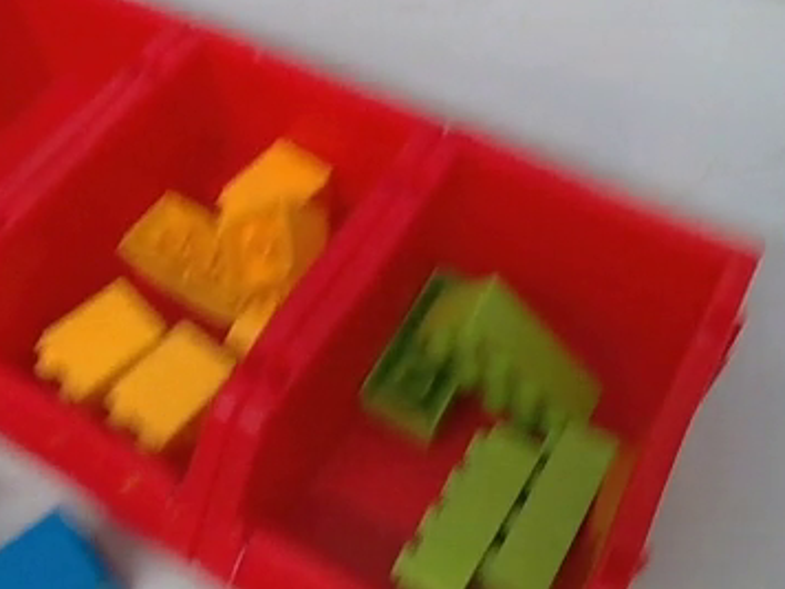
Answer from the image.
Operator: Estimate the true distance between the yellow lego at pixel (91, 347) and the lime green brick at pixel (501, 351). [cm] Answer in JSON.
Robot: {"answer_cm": 15.4}
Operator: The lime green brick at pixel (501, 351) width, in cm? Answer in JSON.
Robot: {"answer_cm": 3.3}
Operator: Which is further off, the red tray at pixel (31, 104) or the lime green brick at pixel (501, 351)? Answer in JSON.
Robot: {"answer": "red tray"}
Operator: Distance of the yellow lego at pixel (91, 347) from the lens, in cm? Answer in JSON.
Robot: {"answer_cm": 32.9}
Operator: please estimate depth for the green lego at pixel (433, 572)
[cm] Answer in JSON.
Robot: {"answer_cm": 27.7}
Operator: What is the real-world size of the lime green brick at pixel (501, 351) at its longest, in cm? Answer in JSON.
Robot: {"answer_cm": 6.4}
